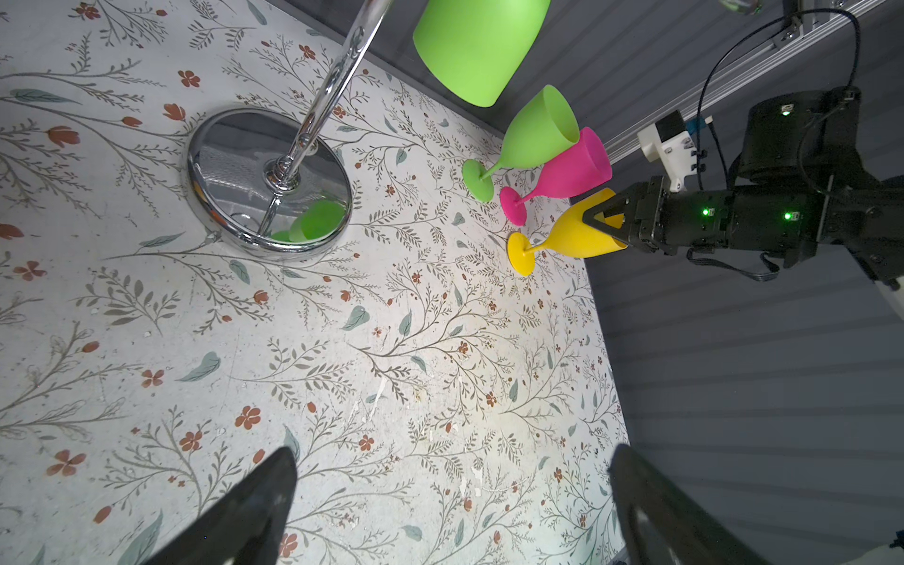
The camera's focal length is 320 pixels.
**offset fingertips→the squat green plastic goblet near (541, 134), gripper frame, all three axes**
right 12.4 cm, then up 6.4 cm, then forward 39.5 cm

**Please state the horizontal and vertical adjustment that aligns the gripper's axis with the green cup near (475, 38).**
right 2.0 cm, then up 13.2 cm

**Let me know the depth of the green cup near (475, 38).**
22.4 cm

